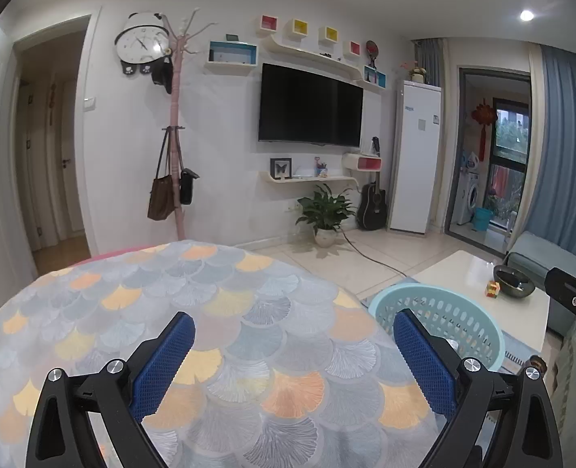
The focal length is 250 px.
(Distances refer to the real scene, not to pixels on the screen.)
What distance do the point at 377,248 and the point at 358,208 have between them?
0.606 m

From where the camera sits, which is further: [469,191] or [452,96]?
[469,191]

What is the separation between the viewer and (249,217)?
2028 millimetres

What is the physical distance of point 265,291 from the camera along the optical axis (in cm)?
30.1

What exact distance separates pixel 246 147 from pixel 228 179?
0.283 meters

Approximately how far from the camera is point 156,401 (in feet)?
0.206

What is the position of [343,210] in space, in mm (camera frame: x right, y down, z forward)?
(477, -207, 2098)

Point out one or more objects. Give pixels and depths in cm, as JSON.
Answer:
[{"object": "round table", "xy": [173, 300], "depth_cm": 27.0}]

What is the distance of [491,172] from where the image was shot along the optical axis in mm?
3115

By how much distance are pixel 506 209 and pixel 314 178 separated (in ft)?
11.494

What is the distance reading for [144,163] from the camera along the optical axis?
4.789ft

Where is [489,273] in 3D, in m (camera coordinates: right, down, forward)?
(1.072, 0.199, 0.998)

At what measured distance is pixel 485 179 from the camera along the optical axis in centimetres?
318.1

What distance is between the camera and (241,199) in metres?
1.944

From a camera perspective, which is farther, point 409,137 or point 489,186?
point 489,186

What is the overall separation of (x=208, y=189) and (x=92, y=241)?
987 mm

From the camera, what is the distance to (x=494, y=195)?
3.142m

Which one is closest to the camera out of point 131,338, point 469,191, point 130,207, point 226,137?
point 131,338
